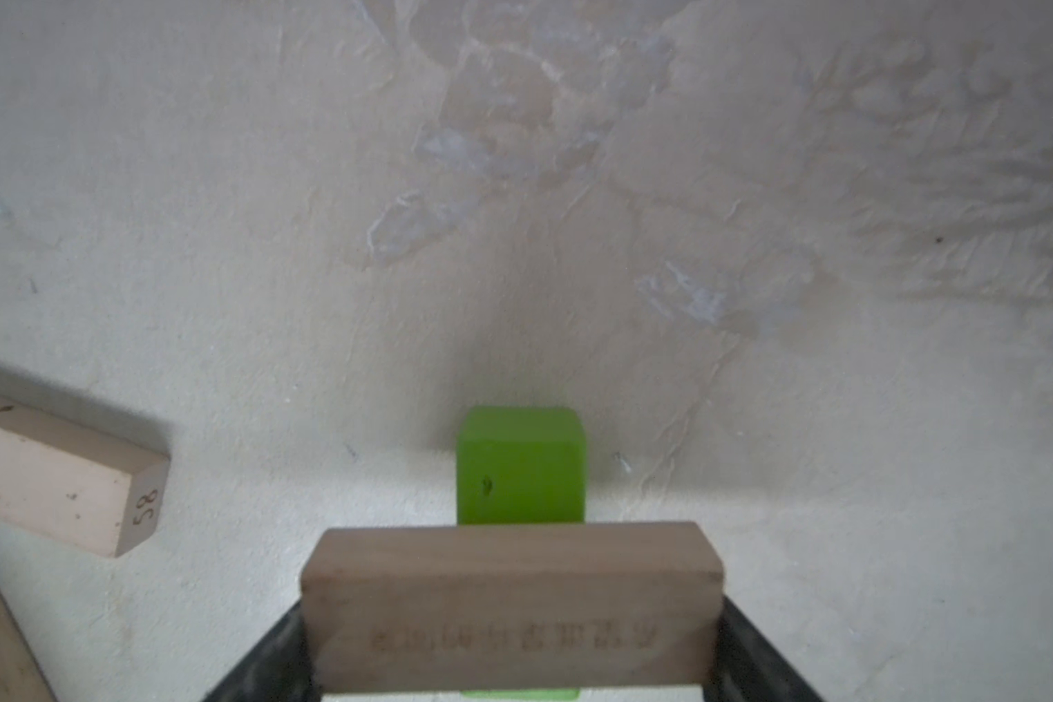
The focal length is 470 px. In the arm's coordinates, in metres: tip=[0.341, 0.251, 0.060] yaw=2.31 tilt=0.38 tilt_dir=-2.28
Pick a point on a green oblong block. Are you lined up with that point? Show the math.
Green oblong block: pixel (519, 464)
Spot straight below the gripper: (507, 629)
Error right in the image ≈ 0.002 m
Error up in the image ≈ 0.028 m
Image right, in the arm's axes = (cos(yaw), sin(yaw)) = (cos(2.31), sin(2.31)) = (-0.674, 0.739)
Image up, in the arm's axes = (-sin(yaw), cos(yaw)) = (-0.739, -0.674)
Move = error right * image right + error up * image up = 0.002 * (-0.674, 0.739) + 0.028 * (-0.739, -0.674) = (-0.022, -0.017) m
New position = tip + move = (0.341, 0.251) + (-0.022, -0.017) = (0.319, 0.234) m
Length of the move = sqrt((-0.022)^2 + (-0.017)^2) = 0.028 m
Lined up (within 0.02 m)? 0.028 >= 0.02, so no
